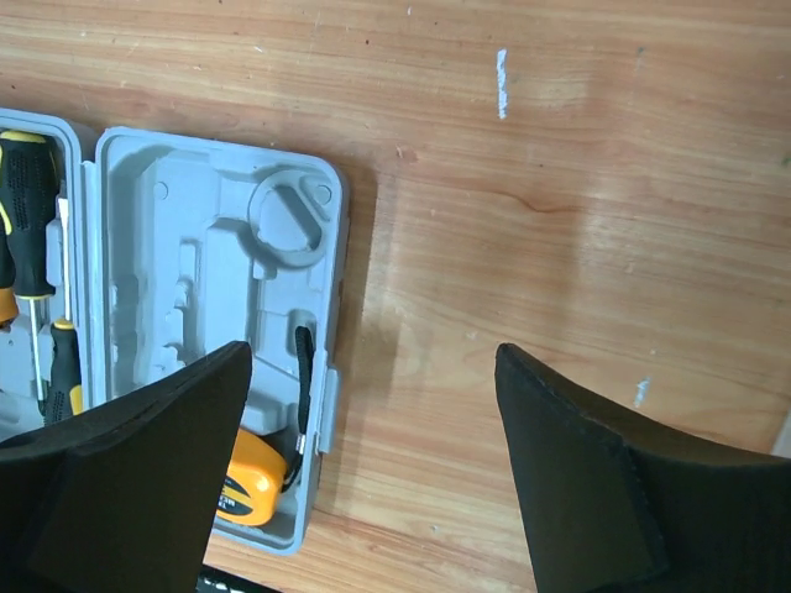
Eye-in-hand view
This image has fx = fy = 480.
Input: Stitching this image onto the left end of a panorama, would the tool case at <210, 241> sit nearer the stitch line than the far edge?
Output: no
Input: If every pixel's y were replaced by height minus y, which side would the black-and-yellow screwdriver at <29, 176> land on, right or left?
Output: left
